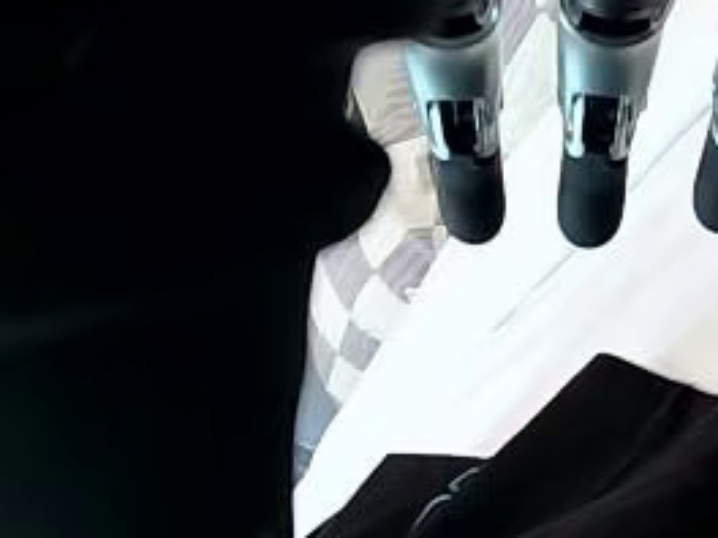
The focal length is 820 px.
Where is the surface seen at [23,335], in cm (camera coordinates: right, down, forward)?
(-1.9, 0.4, 5.3)

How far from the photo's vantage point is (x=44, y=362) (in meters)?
0.05

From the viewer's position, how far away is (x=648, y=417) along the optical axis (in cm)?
16.5

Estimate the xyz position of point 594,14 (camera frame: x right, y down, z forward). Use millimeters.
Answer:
(40, -43, 145)

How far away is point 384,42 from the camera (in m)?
0.07

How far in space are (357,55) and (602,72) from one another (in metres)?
0.10

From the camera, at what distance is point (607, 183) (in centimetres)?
17.5

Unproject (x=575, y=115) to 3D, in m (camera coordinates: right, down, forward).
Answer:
(0.043, -0.031, 0.168)

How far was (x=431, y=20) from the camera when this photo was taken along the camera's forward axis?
0.08 metres

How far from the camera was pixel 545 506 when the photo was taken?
0.536ft

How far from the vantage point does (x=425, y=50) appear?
0.15 m

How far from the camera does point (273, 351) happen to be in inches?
2.35

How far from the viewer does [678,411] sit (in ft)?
0.54
